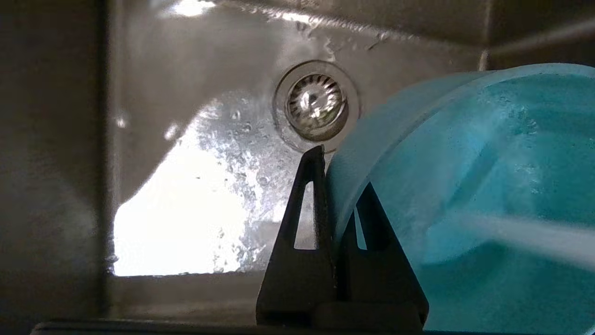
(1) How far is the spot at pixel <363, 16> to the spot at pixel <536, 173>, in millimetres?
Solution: Roughly 303mm.
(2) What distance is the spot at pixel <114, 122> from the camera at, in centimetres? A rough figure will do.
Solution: Roughly 33cm.
